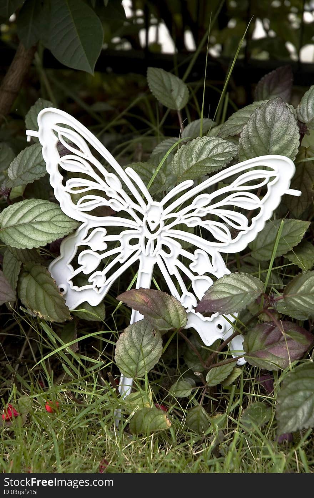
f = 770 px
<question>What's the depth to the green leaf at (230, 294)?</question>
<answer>31.3 in</answer>
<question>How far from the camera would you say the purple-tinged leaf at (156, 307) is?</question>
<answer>32.5 in</answer>
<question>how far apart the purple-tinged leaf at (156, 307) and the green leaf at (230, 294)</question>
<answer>3.3 in</answer>
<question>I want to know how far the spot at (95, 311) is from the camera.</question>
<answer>35.1 in</answer>
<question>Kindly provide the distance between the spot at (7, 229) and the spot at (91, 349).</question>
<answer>8.2 in</answer>
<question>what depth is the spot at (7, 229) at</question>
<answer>33.5 in</answer>
